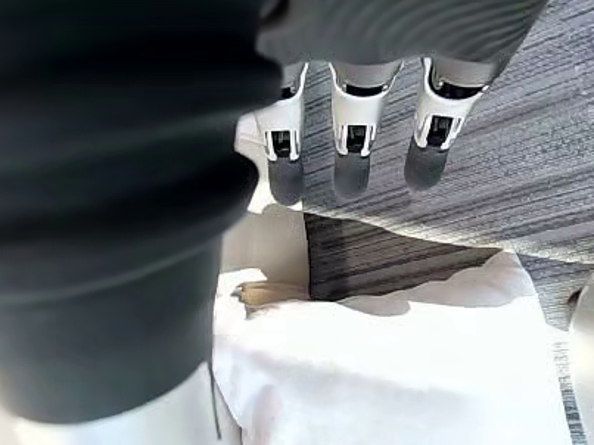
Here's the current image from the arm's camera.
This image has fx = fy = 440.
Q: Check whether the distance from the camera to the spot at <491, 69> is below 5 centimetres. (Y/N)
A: N
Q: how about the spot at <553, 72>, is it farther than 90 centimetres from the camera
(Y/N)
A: N
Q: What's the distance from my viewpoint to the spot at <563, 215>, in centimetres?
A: 52 centimetres
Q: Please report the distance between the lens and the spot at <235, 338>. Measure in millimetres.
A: 396 millimetres
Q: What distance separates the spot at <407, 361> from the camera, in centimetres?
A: 40 centimetres
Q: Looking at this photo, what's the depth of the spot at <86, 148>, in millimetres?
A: 50 millimetres
